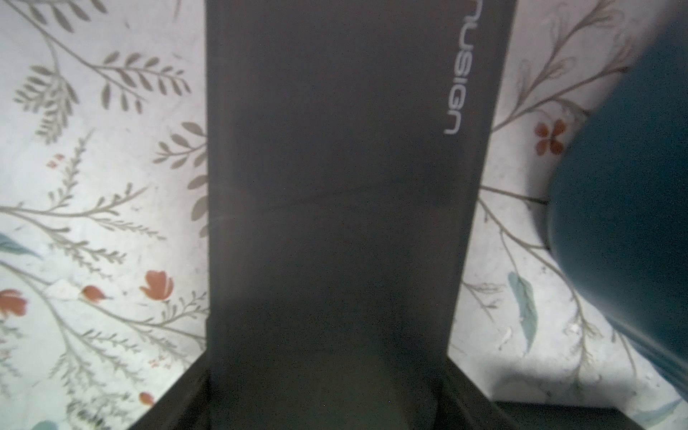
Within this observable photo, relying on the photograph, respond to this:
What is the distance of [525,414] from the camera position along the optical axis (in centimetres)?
9.7

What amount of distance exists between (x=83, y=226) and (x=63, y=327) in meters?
0.041

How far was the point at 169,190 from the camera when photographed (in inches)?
3.36

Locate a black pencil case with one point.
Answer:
[334, 186]

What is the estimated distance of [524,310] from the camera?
0.093 m

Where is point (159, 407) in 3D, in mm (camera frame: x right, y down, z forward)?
(-47, 52, 68)

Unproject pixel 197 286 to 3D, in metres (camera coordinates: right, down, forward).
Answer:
(-0.049, 0.026, 0.091)

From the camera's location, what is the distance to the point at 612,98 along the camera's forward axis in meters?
0.073

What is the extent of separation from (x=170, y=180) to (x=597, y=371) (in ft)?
0.586

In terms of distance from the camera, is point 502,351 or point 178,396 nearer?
point 178,396

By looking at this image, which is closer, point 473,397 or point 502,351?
point 473,397

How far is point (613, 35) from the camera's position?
3.09 inches

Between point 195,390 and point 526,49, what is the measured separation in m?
0.145

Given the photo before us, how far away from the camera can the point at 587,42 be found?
79 millimetres

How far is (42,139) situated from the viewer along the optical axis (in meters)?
0.082

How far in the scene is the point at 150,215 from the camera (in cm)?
8.7
